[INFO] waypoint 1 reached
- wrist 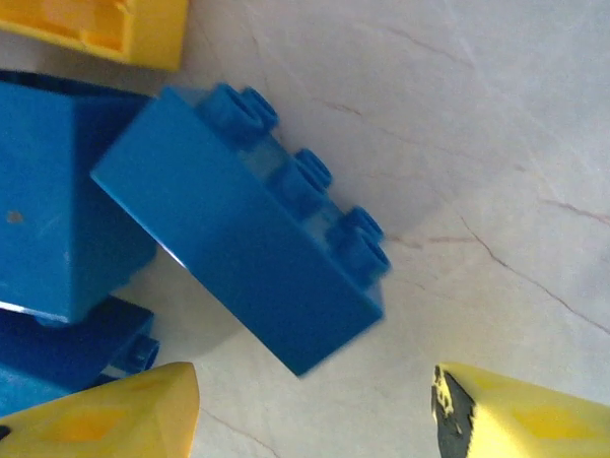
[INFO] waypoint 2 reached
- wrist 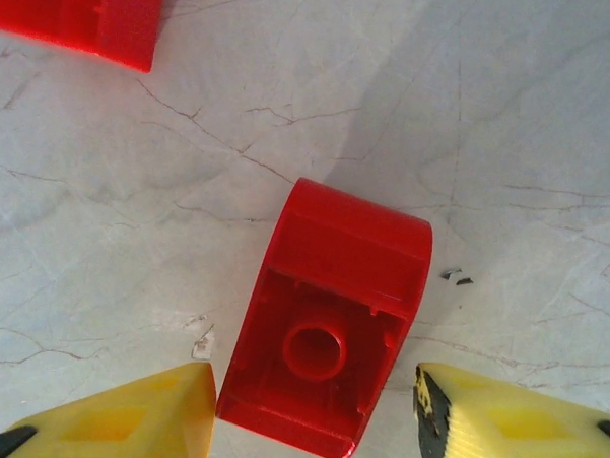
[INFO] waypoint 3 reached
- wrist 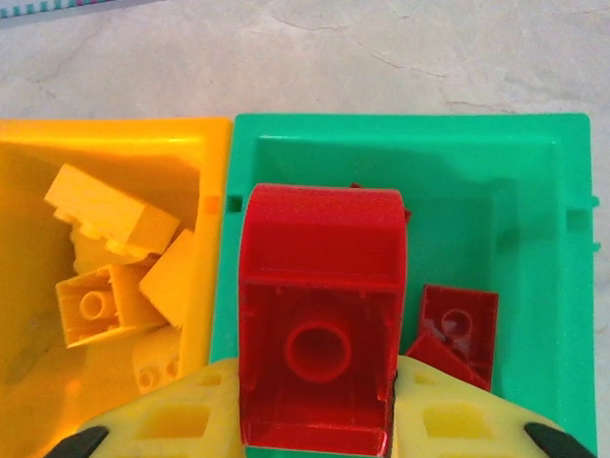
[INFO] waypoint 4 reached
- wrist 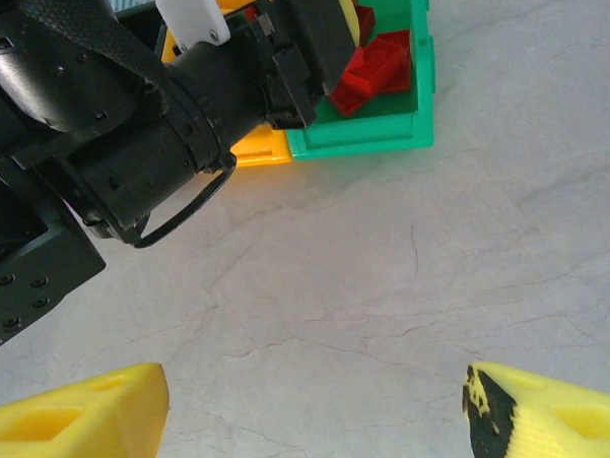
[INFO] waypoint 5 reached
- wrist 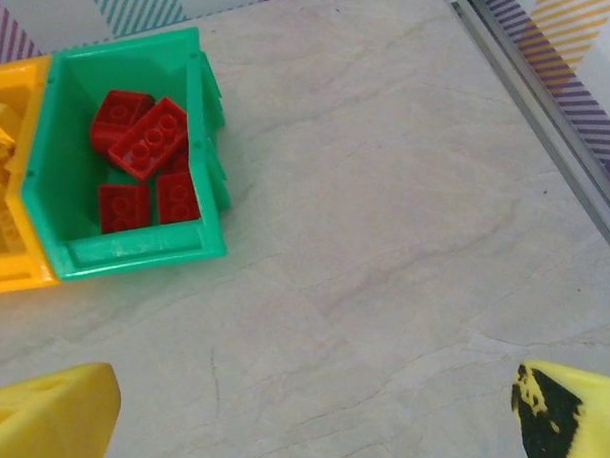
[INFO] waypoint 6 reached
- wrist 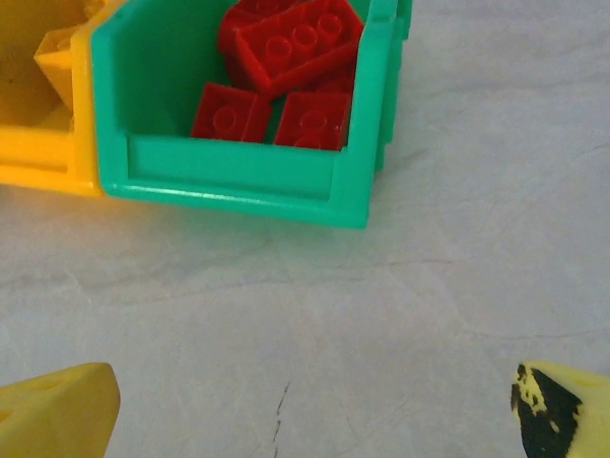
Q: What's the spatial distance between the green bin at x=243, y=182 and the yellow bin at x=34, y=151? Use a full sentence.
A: The straight-line distance between the green bin at x=243, y=182 and the yellow bin at x=34, y=151 is 0.107 m.
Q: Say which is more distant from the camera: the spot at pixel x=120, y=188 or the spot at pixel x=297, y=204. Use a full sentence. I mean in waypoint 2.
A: Seen from the camera, of the spot at pixel x=120, y=188 and the spot at pixel x=297, y=204 the further one is the spot at pixel x=120, y=188.
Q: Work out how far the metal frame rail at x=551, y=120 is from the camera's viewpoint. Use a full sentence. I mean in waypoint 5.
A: The metal frame rail at x=551, y=120 lies at roughly 0.357 m from the camera.
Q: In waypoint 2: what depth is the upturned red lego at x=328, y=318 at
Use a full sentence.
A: The upturned red lego at x=328, y=318 sits 0.081 m from the camera.
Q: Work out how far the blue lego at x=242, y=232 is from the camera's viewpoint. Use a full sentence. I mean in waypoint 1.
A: The range from the camera to the blue lego at x=242, y=232 is 0.062 m.
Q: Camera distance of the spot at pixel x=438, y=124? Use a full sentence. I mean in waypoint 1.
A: Seen from the camera, the spot at pixel x=438, y=124 lies at a depth of 0.082 m.
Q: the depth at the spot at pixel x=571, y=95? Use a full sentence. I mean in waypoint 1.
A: The spot at pixel x=571, y=95 is at a depth of 0.078 m.
